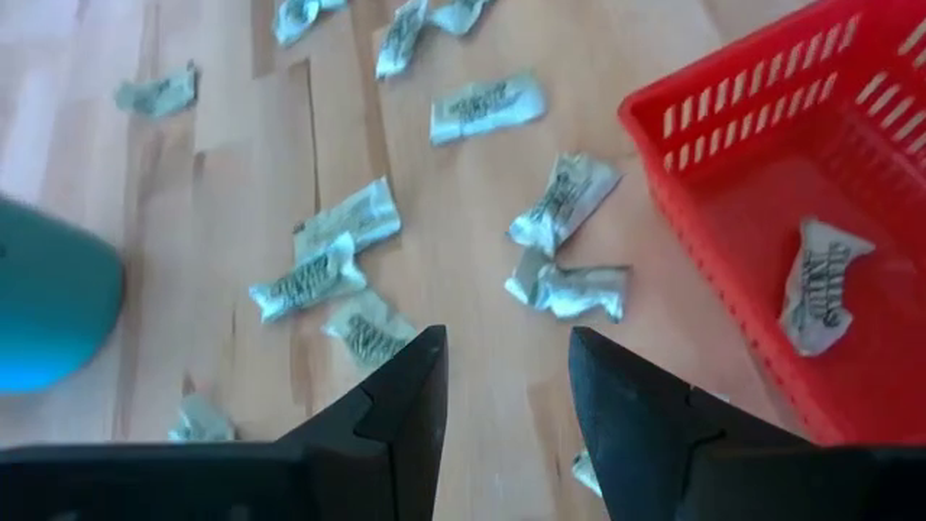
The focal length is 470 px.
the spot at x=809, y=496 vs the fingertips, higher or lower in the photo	lower
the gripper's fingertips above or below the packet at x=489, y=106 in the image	below
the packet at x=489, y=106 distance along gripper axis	6.4 inches
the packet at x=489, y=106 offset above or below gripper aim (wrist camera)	up: 2.0 inches
